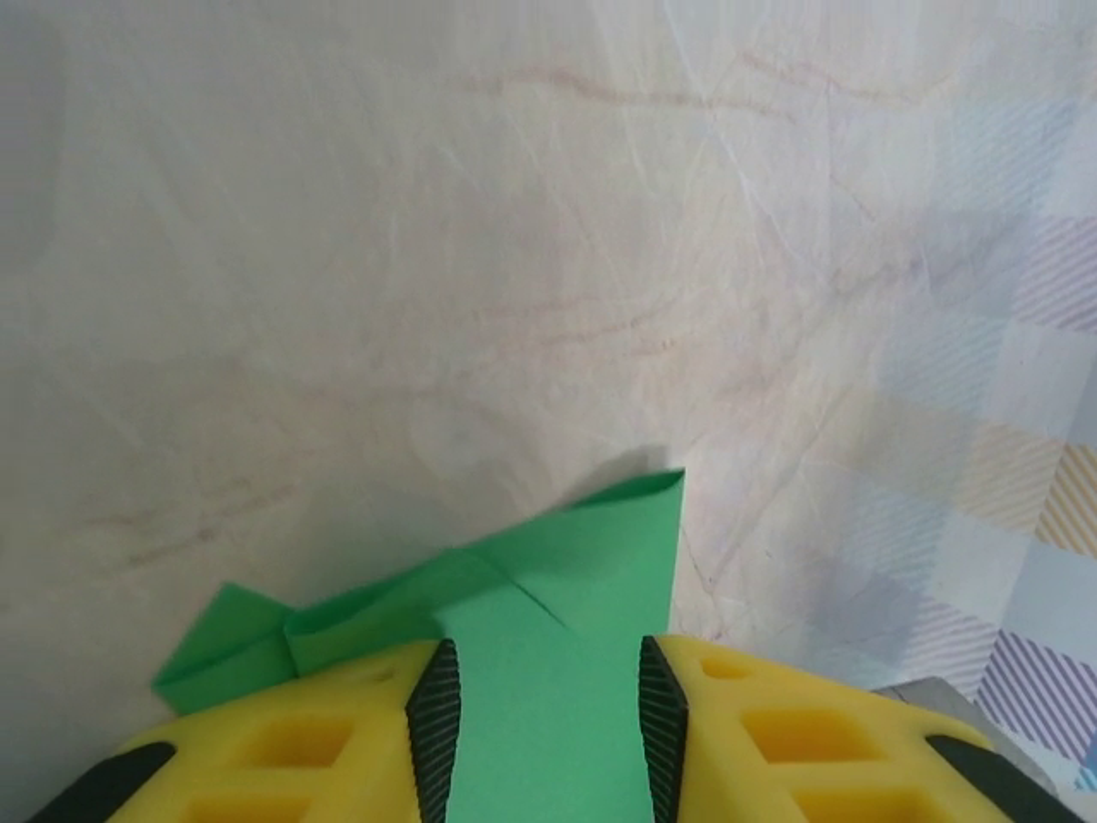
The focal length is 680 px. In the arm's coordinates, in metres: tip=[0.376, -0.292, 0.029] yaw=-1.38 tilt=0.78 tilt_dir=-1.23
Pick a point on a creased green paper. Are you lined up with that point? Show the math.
Creased green paper: pixel (566, 583)
Spot straight below the gripper: (501, 639)
Error right in the image ≈ 0.012 m
Error up in the image ≈ 0.004 m
Image right, in the arm's axes = (cos(yaw), sin(yaw)) = (cos(-1.38), sin(-1.38)) = (0.190, -0.982)
Image up, in the arm's axes = (-sin(yaw), cos(yaw)) = (0.982, 0.190)
Move = error right × image right + error up × image up = 0.012 × (0.190, -0.982) + 0.004 × (0.982, 0.190) = (0.006, -0.011) m
Target = tip + move = (0.376, -0.292) + (0.006, -0.011) = (0.382, -0.303) m
Length of the move = √(0.006² + (-0.011)²) = 0.013 m
Lined up (within 0.02 m)? 0.013 < 0.02, so yes
